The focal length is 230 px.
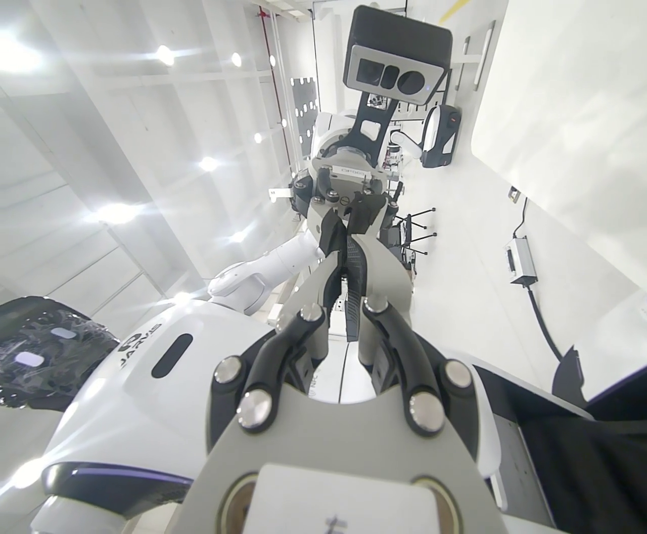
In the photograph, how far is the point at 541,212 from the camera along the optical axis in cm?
124.7

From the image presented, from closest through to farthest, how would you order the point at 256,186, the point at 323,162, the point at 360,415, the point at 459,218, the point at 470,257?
1. the point at 360,415
2. the point at 323,162
3. the point at 470,257
4. the point at 459,218
5. the point at 256,186

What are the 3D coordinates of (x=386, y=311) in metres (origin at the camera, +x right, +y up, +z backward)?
(0.017, -0.024, -0.087)

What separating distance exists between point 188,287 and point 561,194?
5873 millimetres

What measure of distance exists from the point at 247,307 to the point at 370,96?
20.86 inches

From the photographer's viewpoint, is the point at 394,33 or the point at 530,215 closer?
the point at 394,33

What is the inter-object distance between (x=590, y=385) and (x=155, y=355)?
2.968 ft

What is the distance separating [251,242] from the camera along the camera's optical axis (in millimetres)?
6270

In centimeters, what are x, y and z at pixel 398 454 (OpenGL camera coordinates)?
(1.3, -4.8, -5.2)

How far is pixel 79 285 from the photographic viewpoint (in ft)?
11.321

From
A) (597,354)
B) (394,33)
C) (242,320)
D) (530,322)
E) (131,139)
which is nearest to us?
(394,33)

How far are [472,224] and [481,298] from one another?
0.697 metres

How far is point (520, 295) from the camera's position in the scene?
1.356 metres

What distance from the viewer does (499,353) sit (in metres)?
1.530

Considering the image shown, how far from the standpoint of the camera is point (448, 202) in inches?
110.37

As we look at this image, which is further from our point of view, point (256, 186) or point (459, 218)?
point (256, 186)

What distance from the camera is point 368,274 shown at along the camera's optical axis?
9.9cm

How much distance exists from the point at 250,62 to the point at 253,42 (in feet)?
1.931

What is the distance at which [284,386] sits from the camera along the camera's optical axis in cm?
6.6

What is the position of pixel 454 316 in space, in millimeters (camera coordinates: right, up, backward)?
(1168, -702, -2361)

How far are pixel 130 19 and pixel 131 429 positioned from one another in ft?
19.856

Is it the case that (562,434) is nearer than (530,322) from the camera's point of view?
Yes

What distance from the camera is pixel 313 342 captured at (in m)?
0.083
